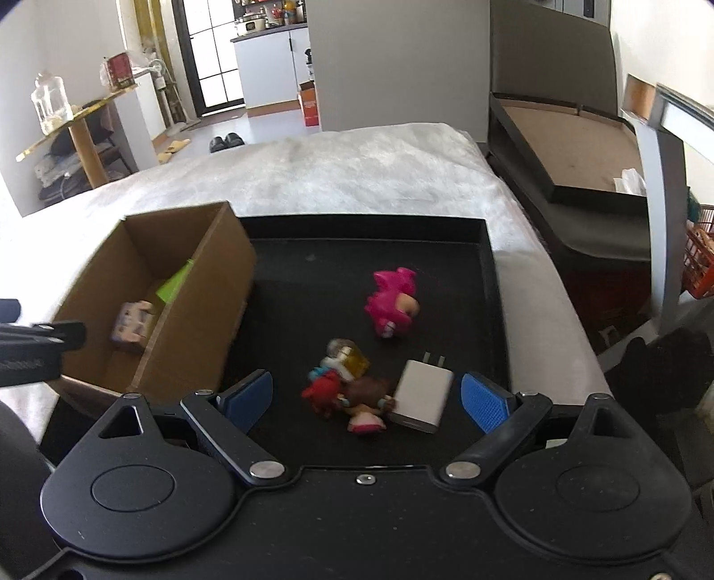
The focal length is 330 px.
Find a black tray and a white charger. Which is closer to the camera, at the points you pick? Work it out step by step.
Black tray: pixel (491, 277), depth: about 29.5 cm
White charger: pixel (419, 396), depth: about 22.8 cm
Compare the depths: 22.8 < 29.5
Closer: white charger
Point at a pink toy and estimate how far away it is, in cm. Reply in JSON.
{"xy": [393, 301], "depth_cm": 27.2}
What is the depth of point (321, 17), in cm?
107.6
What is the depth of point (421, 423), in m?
0.218
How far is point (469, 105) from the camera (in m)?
1.390
